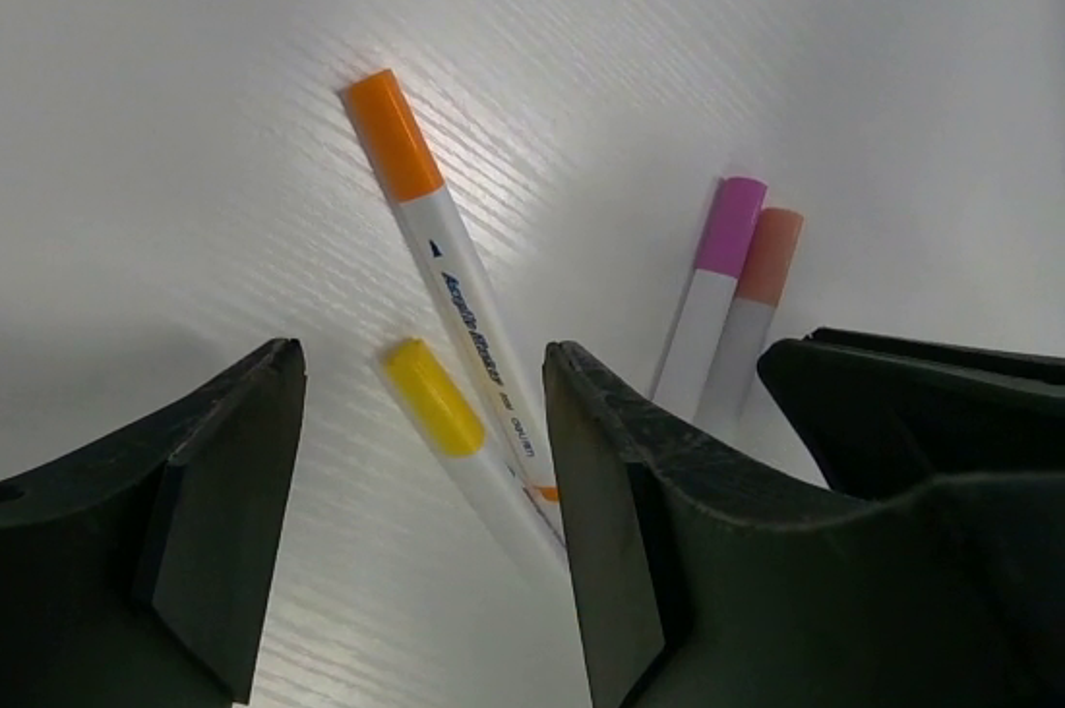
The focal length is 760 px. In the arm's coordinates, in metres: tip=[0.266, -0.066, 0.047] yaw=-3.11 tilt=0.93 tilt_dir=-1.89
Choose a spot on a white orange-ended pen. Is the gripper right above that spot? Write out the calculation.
White orange-ended pen: pixel (382, 117)
Going straight down, the gripper lands at: (359, 333)
Gap right in the picture: about 0.004 m
Gap up in the picture: about 0.051 m
Picture right, in the arm's axes = (cos(yaw), sin(yaw)) = (cos(-3.11), sin(-3.11)) = (-1.000, -0.032)
Picture up, in the arm's axes = (-sin(yaw), cos(yaw)) = (0.032, -1.000)
Move = gap right * picture right + gap up * picture up = 0.004 * (-1.000, -0.032) + 0.051 * (0.032, -1.000) = (-0.002, -0.051) m
Goal = tip + move = (0.266, -0.066) + (-0.002, -0.051) = (0.264, -0.117) m
Distance to move = sqrt((-0.002)^2 + (-0.051)^2) = 0.051 m
Lined up (within 0.02 m)? 0.051 >= 0.02, so no
